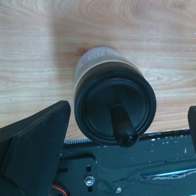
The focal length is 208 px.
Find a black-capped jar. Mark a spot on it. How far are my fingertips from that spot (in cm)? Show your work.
Where the fingertips would meet: pixel (127, 109), depth ≈ 14.9 cm
Black-capped jar: pixel (113, 95), depth ≈ 14.6 cm
Ahead = object depth - fingertip depth = 14.6 - 14.9 = -0.3 cm
Right of the fingertips ≈ -1.0 cm
Down from the fingertips ≈ -1.0 cm
Straight-line distance = sqrt(ahead^2 + right^2 + down^2) = sqrt((-0.3)^2 + (-1.0)^2 + (-1.0)^2) = 1.4 cm
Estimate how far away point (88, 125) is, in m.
0.148
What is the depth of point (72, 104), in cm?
25.6
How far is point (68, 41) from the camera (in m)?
0.233
